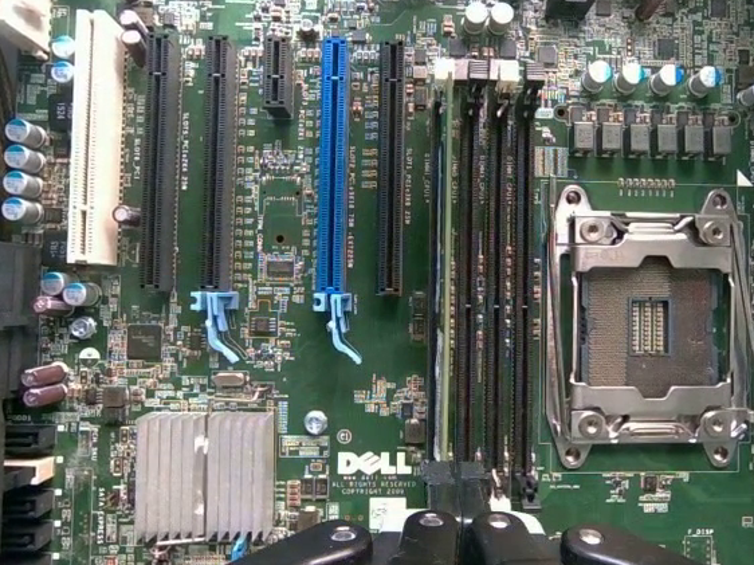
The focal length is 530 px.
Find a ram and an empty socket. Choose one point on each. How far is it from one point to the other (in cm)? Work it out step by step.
Ram: pixel (440, 262), depth ≈ 19.2 cm
Empty socket: pixel (650, 317), depth ≈ 19.5 cm
Difference in the image plane ≈ 8.0 cm
Depth difference = 19.5 - 19.2 = 0.3 cm
Straight-line distance = √(difference in the image plane² + depth difference²) = √(8.0² + 0.3²) = 8.0 cm
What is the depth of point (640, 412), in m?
0.19
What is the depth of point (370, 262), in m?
0.19
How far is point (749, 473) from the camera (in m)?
0.20
